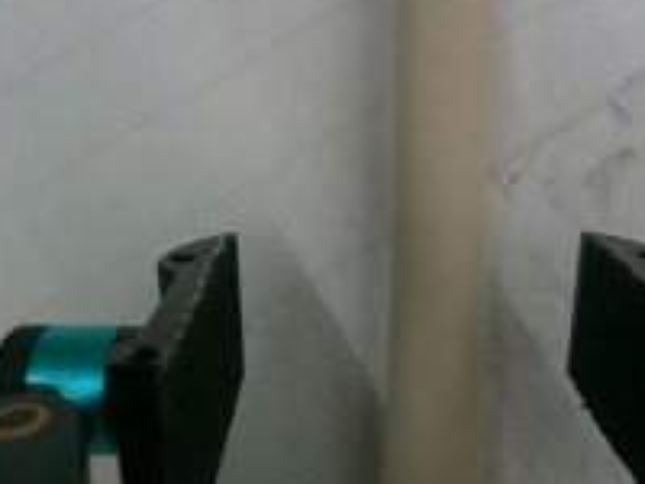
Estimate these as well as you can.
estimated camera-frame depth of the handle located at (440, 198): 0.113 metres
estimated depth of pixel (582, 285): 0.088 metres
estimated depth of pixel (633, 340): 0.076 metres
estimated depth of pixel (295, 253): 0.116 metres
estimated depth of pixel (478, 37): 0.120 metres
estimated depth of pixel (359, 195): 0.117 metres
